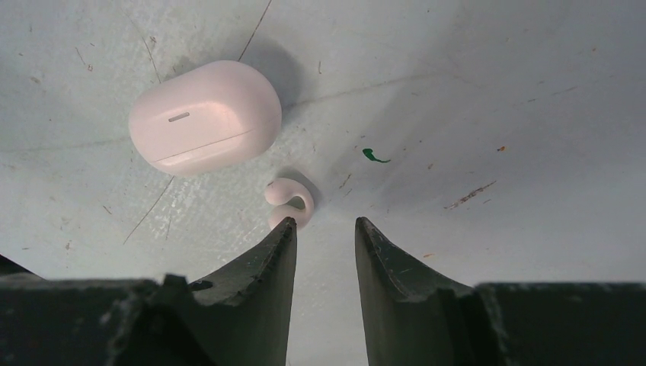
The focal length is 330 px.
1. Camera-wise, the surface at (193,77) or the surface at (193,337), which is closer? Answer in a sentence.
In the comparison between the surface at (193,77) and the surface at (193,337), the closer to the camera is the surface at (193,337).
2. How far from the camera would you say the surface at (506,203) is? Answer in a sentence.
From where the picture was taken, the surface at (506,203) is about 14.5 centimetres away.
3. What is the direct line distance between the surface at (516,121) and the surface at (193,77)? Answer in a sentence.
Going straight from the surface at (516,121) to the surface at (193,77) covers 12.3 centimetres.
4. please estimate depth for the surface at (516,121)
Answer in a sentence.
The z-distance from the camera to the surface at (516,121) is 12.5 centimetres.
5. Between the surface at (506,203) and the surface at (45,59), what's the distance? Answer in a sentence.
Measured in 3D, the distance from the surface at (506,203) to the surface at (45,59) is 21.7 centimetres.
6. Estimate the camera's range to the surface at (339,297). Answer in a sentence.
The surface at (339,297) appears at a camera distance of 19.9 centimetres.
